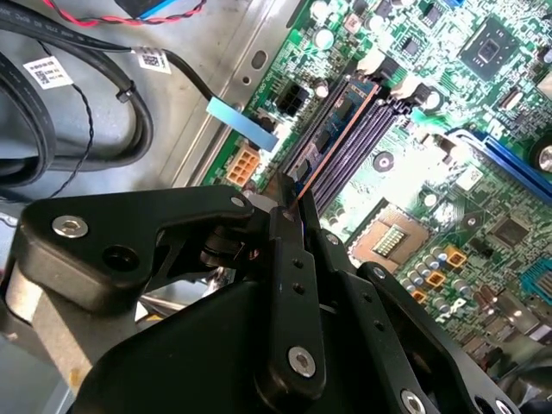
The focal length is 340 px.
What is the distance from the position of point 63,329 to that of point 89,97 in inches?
5.85

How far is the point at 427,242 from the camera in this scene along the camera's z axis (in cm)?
21.7

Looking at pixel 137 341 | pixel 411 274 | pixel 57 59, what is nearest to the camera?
pixel 137 341

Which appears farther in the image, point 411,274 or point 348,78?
point 411,274

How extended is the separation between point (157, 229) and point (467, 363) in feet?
0.279

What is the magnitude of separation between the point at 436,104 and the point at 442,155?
0.098 feet

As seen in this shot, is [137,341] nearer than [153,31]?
Yes

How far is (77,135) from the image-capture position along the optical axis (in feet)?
0.600

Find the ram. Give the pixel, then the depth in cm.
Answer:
[332,142], 16.1 cm

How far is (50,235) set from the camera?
2.53 inches

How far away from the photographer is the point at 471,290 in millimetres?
240

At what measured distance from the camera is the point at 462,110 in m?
0.179

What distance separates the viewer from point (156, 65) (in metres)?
0.143

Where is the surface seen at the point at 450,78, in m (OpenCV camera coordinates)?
(0.089, -0.065, 0.171)

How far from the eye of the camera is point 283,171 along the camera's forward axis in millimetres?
181

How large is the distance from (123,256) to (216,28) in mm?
136

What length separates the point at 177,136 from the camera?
18.8 cm

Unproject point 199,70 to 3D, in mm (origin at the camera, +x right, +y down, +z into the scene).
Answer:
(-39, -70, 174)
